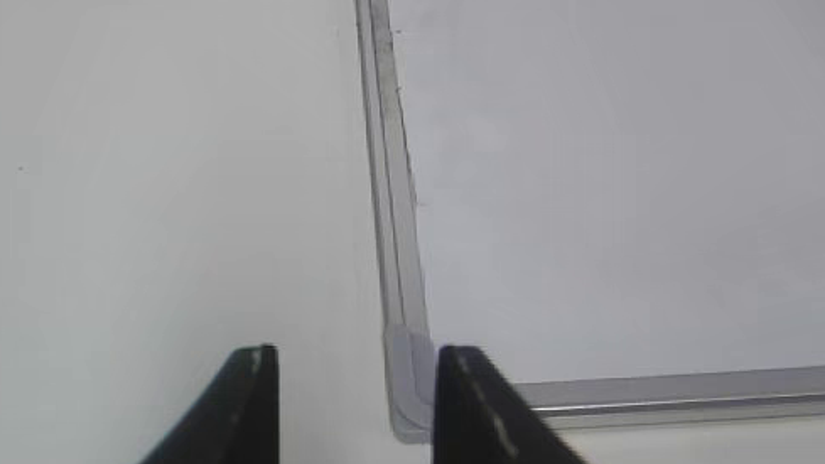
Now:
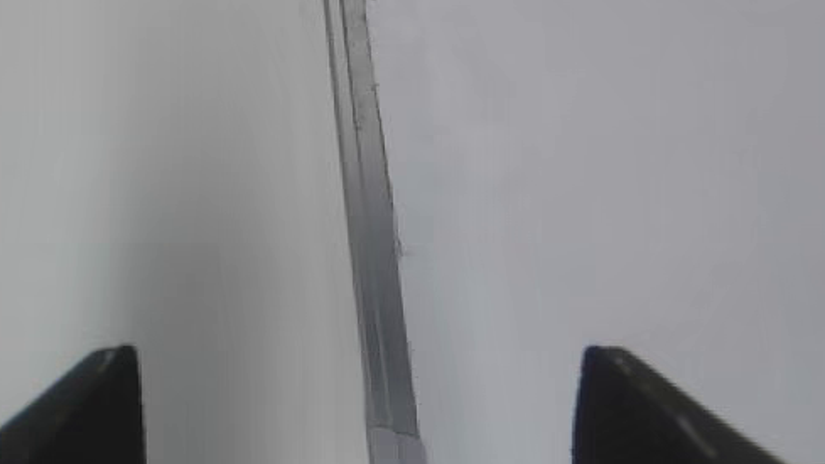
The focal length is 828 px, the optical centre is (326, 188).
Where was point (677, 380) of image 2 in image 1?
[655, 298]
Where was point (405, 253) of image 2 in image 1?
[420, 202]
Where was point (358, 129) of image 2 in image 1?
[383, 116]
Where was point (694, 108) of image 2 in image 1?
[661, 106]
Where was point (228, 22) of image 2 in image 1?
[281, 47]
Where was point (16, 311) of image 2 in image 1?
[89, 239]
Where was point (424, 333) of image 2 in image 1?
[435, 259]
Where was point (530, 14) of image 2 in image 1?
[525, 42]
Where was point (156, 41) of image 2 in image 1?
[222, 58]
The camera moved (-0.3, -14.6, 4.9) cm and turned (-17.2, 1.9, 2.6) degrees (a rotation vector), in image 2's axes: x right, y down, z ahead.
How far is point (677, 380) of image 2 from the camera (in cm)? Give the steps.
Match in image 1: (655, 298)
Lens distortion: small
With the camera's turn undone = (655, 298) rotated by (17.2, -1.9, -2.6) degrees = (625, 33)
Parallax in y = 33 - 380 = -347 px
Pixels from centre = 33 - 188 = -155 px
Depth = (focal length × move down - pixels from centre × move ahead) / parallax = (828 × (-14.6) - (-155) × 4.9) / (-347) = (-12088.8 - (-759.5)) / (-347) = -11329.3 / (-347) = 32.6 cm
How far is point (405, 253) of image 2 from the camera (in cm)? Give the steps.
Match in image 1: (420, 202)
Lens distortion: small
With the camera's turn undone = (420, 202) rotated by (17.2, -1.9, -2.6) degrees = (390, -57)
Parallax in y = -57 - 253 = -310 px
Pixels from centre = -57 - 188 = -245 px
Depth = (focal length × move down - pixels from centre × move ahead) / parallax = (828 × (-14.6) - (-245) × 4.9) / (-310) = (-12088.8 - (-1200.5)) / (-310) = -10888.3 / (-310) = 35.1 cm
